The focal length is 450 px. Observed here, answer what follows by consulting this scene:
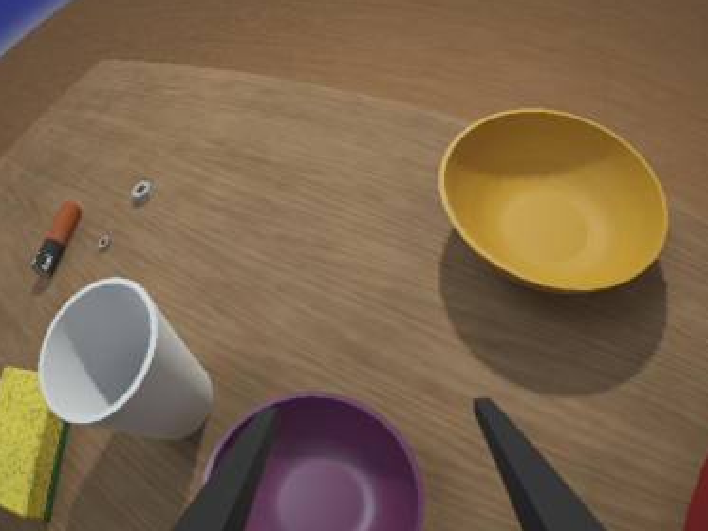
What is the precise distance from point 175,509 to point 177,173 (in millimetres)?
272

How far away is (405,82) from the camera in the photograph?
1418mm

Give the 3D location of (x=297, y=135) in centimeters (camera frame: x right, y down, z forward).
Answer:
(-4.8, -11.0, 36.8)

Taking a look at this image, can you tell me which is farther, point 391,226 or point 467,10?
point 467,10

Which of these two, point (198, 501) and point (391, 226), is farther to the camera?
point (391, 226)

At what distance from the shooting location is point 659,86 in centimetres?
127.9

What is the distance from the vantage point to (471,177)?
0.939ft

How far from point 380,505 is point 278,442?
0.206ft

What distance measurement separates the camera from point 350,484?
21.1cm

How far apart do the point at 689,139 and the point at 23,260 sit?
164.1cm

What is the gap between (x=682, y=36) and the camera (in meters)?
1.461

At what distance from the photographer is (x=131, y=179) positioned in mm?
379

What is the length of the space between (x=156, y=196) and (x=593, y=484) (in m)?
0.379

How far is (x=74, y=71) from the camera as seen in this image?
2085 millimetres

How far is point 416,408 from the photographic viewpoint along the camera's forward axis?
232mm

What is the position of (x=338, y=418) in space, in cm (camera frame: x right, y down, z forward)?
(-0.8, 7.7, 21.8)
